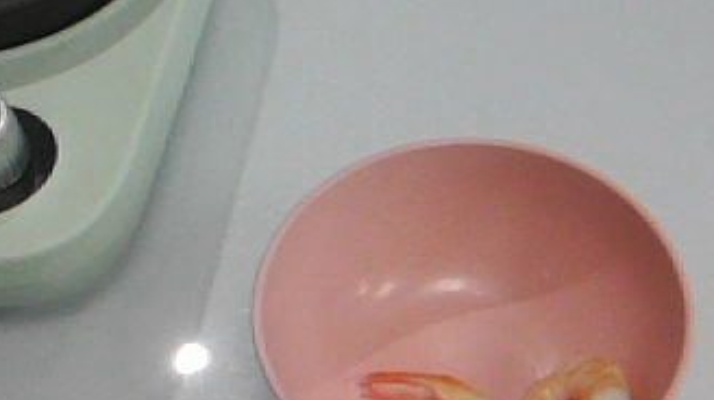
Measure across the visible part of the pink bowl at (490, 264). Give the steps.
Physical size ≈ 13.0 cm
Edges: (268, 252), (675, 388)
Size in pixels = √((675 - 268)² + (388 - 252)²) = 429 px
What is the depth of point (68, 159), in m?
0.36
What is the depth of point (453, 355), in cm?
37.1
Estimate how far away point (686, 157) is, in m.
0.43
